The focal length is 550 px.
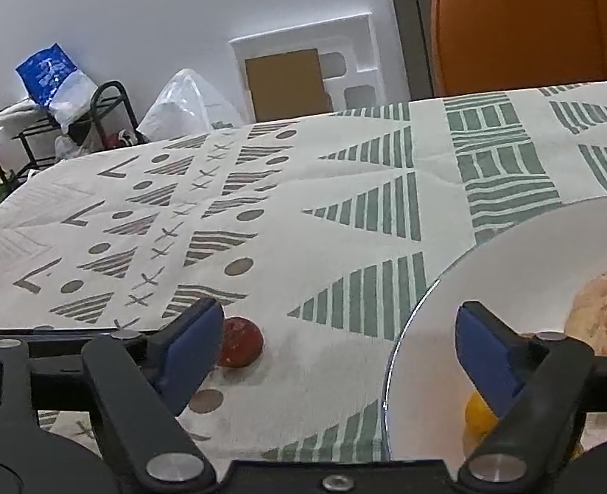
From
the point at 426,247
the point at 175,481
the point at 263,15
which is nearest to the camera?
the point at 175,481

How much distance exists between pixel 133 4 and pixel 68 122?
1.544 ft

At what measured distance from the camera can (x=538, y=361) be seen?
0.301 ft

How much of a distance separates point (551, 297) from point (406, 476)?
0.645ft

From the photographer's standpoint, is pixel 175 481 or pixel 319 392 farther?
pixel 319 392

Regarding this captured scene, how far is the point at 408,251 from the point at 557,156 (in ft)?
0.431

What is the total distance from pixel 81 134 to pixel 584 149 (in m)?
1.861

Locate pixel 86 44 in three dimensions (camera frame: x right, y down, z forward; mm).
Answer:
(-807, -715, 1806)

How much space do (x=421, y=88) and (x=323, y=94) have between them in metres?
0.312

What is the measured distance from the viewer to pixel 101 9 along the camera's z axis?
5.622ft

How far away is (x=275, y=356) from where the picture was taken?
0.268 metres

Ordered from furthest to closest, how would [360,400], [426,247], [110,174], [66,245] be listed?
[110,174] → [66,245] → [426,247] → [360,400]

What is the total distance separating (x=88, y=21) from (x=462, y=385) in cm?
195.4

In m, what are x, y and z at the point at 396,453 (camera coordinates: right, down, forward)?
(0.029, 0.067, 0.167)

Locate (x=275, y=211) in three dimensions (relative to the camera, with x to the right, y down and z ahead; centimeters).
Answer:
(-1.8, -2.3, 36.0)

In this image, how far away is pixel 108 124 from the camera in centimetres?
189.7

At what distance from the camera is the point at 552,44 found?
605 mm

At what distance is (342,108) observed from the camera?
1716mm

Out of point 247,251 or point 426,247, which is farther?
point 247,251

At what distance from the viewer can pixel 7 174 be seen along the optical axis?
2.055 metres

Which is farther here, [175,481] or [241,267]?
[241,267]

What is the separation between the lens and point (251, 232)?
13.72 inches

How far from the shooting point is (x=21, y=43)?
6.065 feet
